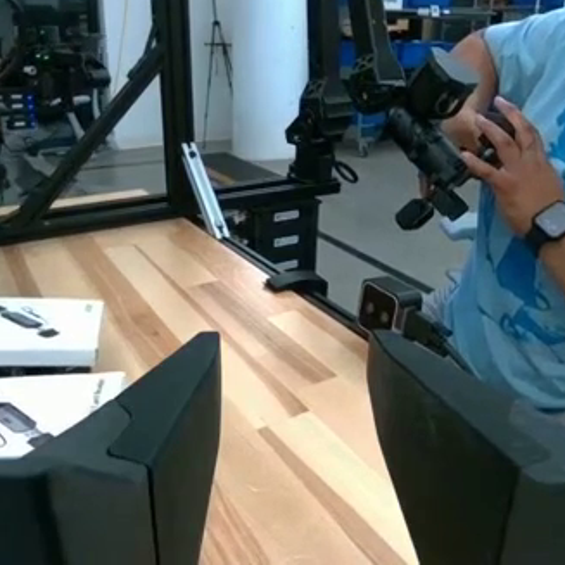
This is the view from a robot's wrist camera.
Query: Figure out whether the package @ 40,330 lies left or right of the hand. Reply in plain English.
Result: The lateral correction needed for the package @ 40,330 is to the left.
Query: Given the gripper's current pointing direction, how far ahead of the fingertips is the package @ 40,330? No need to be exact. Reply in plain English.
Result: Counting only the direction the gripper points, the package @ 40,330 is ahead of the jaw tips by 25 cm.
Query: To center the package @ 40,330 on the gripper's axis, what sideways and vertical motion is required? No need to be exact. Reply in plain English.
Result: In the tool frame, pointing the fingers straight at the package @ 40,330 calls for a shift of 16 cm to the left and 13 cm down.
